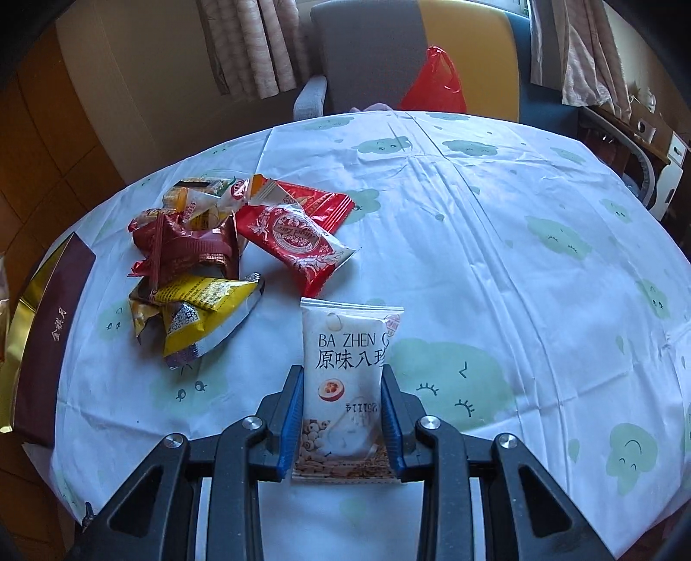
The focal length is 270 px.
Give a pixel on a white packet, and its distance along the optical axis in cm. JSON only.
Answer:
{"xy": [347, 367], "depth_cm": 10.5}

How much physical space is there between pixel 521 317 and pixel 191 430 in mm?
202

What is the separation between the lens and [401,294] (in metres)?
0.152

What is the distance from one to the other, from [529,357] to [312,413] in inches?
4.60

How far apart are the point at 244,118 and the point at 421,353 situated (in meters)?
1.400

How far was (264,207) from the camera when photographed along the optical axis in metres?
0.177

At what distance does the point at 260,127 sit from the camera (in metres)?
1.083

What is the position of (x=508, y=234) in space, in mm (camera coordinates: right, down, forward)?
(127, -51, 167)

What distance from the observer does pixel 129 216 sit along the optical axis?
0.293 metres

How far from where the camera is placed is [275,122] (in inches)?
41.84

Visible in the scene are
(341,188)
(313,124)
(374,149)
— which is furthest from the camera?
(313,124)

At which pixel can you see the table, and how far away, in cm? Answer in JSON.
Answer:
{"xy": [496, 242], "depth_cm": 16.4}

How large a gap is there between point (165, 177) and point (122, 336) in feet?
1.027

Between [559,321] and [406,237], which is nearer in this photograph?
[559,321]

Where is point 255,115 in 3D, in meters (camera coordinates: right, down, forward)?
(-0.414, -0.916, 1.022)

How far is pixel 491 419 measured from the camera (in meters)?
0.103

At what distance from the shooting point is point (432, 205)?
194mm

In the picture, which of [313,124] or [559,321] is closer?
[559,321]

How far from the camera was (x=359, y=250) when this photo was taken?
178 mm
